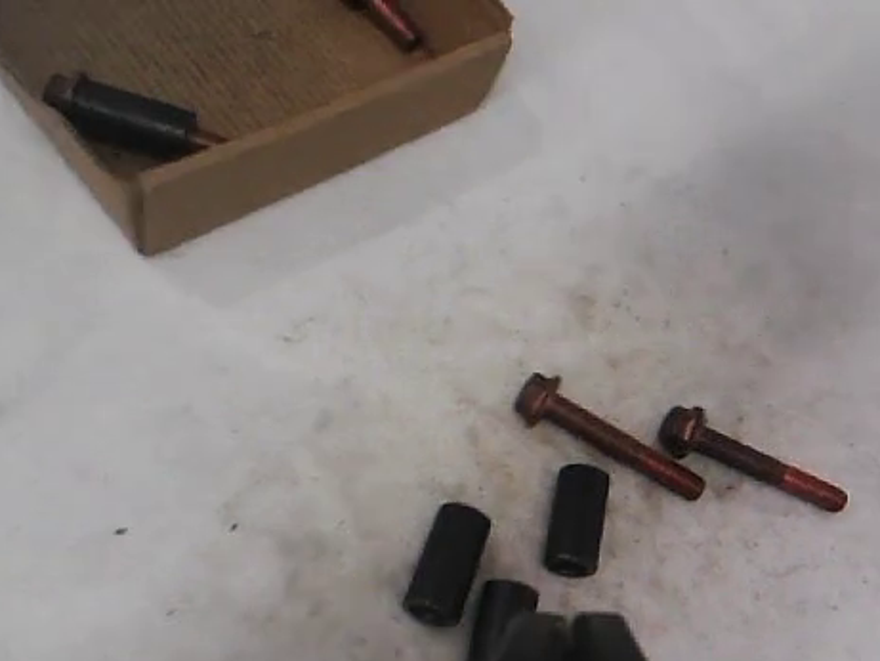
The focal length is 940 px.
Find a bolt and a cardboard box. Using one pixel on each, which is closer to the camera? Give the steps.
Bolt: pixel (541, 402), depth ≈ 31.8 cm
Cardboard box: pixel (308, 90), depth ≈ 36.1 cm
Depths: 31.8 < 36.1
Answer: bolt
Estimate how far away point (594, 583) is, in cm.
31.0
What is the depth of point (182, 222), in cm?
30.6
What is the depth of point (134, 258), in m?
0.310
